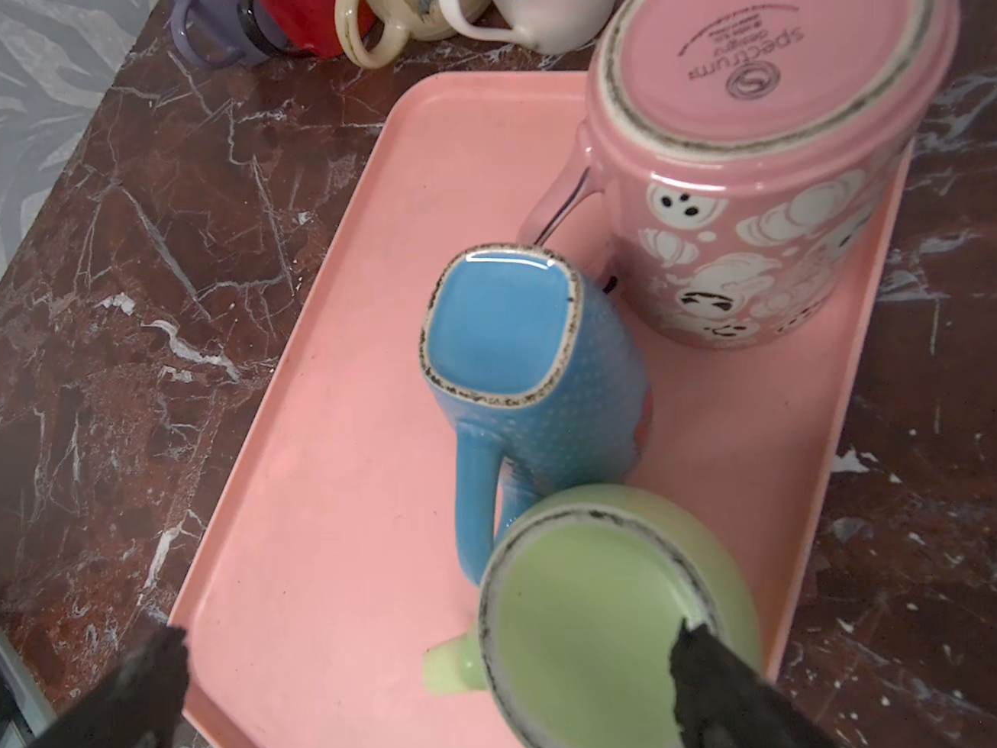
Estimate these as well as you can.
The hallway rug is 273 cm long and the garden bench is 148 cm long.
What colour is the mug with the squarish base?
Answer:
The mug with the squarish base is blue.
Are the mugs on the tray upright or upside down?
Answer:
The mugs on the tray are upside down.
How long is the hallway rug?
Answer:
The hallway rug is 273 cm long.
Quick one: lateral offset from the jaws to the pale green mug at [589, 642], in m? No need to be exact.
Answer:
right: 0.04 meters
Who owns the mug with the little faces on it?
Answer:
Can't tell from the photo.
